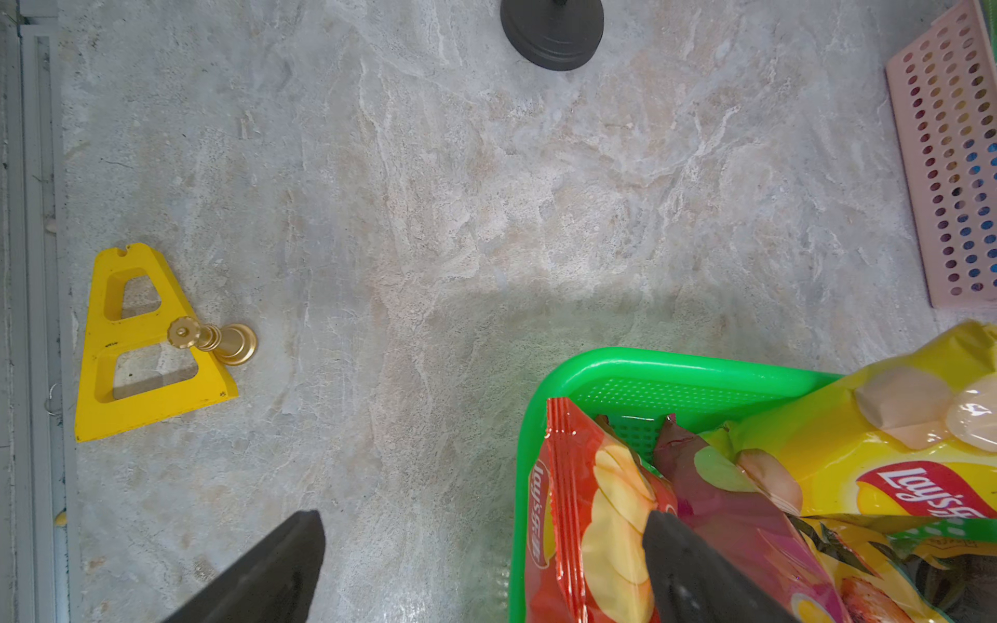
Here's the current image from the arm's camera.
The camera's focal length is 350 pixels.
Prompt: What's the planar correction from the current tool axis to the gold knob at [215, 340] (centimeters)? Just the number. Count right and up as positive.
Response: (-18.1, -2.5)

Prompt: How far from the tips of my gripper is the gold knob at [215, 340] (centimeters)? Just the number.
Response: 23.2

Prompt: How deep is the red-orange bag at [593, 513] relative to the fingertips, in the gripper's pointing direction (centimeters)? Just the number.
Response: 2.8

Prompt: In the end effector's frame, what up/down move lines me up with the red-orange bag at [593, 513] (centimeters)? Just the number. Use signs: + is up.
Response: -3.4

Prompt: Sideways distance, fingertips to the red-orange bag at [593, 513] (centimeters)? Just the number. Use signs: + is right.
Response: 4.2

